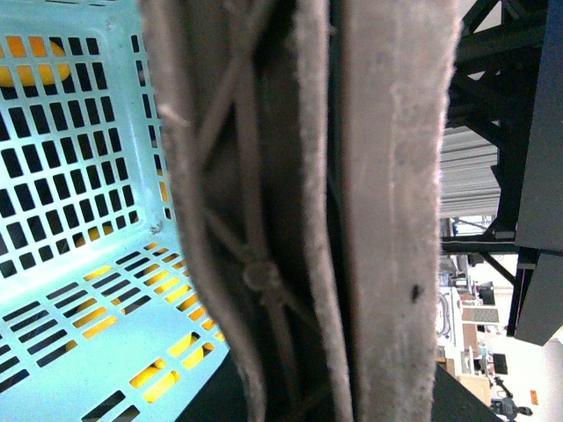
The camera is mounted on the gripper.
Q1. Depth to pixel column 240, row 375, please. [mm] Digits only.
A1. 63

